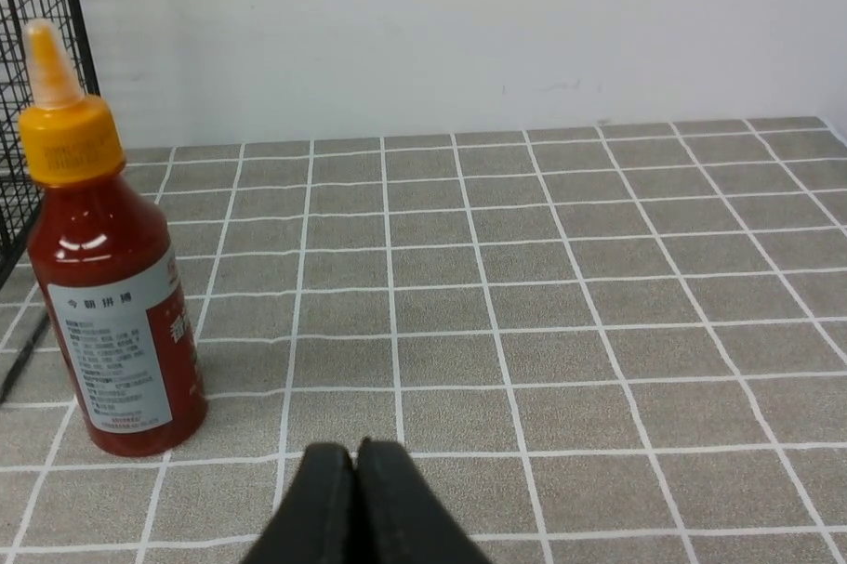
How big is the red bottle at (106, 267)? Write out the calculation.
True size ~ 17.4 cm
Opposite edges: (25, 28), (168, 448)
Size in the image = sqrt((168 - 25)**2 + (448 - 28)**2) = 444 px
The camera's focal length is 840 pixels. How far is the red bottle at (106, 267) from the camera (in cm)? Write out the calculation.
Distance = focal length * true size / size in the image = 840 * 17.4 / 444 = 32.9 cm
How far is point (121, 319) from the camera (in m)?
0.315
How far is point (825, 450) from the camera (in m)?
0.331
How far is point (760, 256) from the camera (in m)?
0.441
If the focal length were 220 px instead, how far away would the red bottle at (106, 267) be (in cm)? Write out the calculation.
Distance = focal length * true size / size in the image = 220 * 17.4 / 444 = 8.6 cm
